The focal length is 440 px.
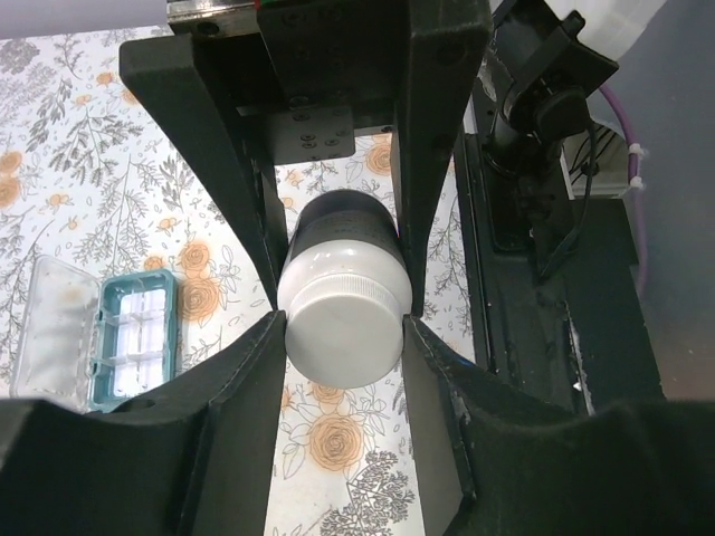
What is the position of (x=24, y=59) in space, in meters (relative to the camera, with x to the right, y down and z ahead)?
(-0.408, -0.267, 0.545)

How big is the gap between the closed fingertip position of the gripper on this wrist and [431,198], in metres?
0.055

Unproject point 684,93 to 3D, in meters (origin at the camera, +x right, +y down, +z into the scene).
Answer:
(0.328, -0.175, 0.423)

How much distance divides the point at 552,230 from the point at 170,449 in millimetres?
372

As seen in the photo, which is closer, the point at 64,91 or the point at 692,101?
the point at 692,101

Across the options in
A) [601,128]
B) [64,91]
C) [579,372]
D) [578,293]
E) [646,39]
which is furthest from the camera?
[64,91]

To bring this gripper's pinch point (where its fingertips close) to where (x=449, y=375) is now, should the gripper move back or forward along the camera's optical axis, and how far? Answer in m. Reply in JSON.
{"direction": "back", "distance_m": 0.059}

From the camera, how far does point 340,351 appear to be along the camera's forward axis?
5.67 inches

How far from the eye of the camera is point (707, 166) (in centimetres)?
38.9

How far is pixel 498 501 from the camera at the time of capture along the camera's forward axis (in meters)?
0.061

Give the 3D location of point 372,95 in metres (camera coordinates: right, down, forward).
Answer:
(0.008, -0.063, 0.156)

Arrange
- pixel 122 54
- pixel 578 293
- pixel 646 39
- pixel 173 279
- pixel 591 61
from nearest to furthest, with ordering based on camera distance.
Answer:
1. pixel 122 54
2. pixel 591 61
3. pixel 578 293
4. pixel 173 279
5. pixel 646 39

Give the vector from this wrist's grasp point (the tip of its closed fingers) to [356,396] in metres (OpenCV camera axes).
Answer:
(0.008, 0.077, 0.186)

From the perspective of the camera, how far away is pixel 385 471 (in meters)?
0.311

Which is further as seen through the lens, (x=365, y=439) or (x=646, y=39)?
(x=646, y=39)

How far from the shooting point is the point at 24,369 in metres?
0.369

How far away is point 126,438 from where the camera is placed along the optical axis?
0.146ft

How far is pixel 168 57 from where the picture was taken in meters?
0.112

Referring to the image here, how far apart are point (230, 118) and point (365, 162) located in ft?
0.976

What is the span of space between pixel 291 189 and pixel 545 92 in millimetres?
232

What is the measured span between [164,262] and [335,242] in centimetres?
29.7

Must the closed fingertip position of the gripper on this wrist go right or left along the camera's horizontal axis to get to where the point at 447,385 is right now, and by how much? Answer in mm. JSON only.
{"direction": "right", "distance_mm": 21}

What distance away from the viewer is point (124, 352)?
1.203ft

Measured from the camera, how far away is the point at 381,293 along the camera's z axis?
14.1 cm

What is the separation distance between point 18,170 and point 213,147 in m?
0.461

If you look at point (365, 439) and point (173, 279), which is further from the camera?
point (173, 279)

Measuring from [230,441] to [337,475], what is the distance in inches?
10.34
